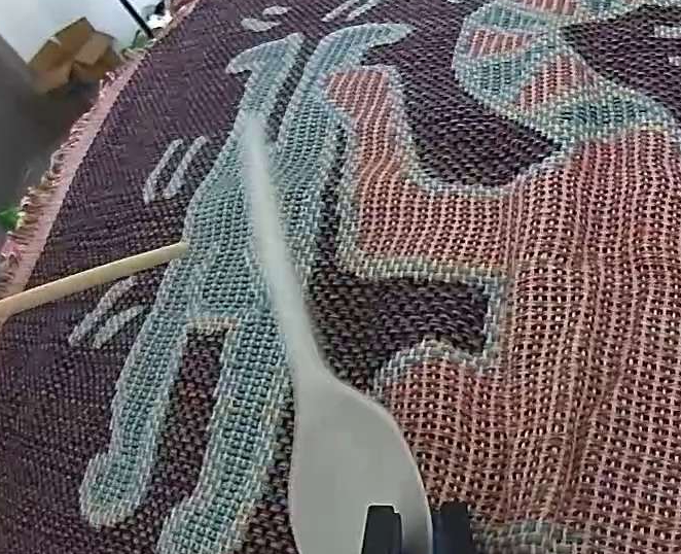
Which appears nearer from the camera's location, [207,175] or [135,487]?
[135,487]

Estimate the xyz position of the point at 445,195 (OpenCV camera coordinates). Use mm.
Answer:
(29, -23, 173)

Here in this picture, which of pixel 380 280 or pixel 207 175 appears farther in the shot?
pixel 207 175

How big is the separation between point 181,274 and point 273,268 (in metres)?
0.045

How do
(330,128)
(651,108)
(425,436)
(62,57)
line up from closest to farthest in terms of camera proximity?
(425,436) → (651,108) → (330,128) → (62,57)

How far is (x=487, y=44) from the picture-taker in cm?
20.9

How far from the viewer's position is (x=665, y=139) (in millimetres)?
146

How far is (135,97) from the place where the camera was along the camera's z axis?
0.323 metres

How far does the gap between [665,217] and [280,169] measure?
0.128 m

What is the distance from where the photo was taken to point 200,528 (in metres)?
0.147

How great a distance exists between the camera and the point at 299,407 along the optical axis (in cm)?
14.8

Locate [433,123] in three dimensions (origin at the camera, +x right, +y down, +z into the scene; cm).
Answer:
(2.8, -4.9, 19.5)

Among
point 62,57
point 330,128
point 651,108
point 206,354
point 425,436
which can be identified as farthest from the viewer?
point 62,57

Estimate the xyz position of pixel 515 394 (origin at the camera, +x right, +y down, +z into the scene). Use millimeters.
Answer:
(37, 25, 128)

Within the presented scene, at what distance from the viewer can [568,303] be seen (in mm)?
134

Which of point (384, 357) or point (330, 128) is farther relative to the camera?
point (330, 128)

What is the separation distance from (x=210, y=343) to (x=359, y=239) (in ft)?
0.171

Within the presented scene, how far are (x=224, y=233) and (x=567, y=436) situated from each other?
0.436 feet

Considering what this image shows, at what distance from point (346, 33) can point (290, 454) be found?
0.185 m

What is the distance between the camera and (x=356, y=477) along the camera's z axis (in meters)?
0.130

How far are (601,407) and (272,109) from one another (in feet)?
0.575

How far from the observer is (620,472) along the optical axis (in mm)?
108

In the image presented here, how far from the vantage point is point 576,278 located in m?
0.136
